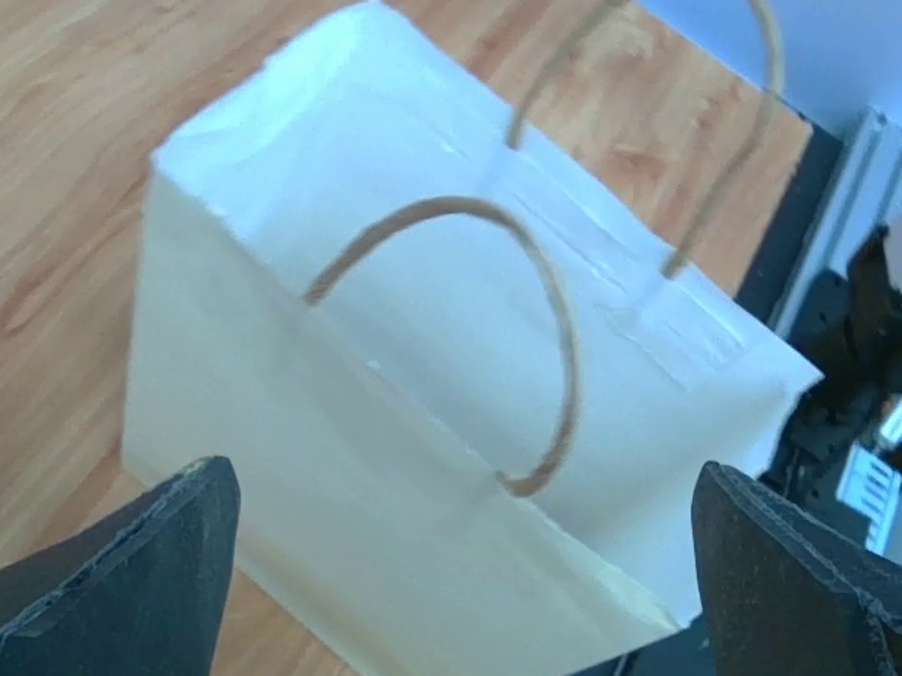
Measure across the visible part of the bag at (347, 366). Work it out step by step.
Actual size ≈ 26.2 cm
Opposite edges: (127, 394), (751, 317)
Size in the image = √((751 - 127)² + (394 - 317)²) = 629 px
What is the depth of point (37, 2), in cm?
62.2
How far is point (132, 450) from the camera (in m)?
0.478
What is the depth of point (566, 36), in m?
0.770
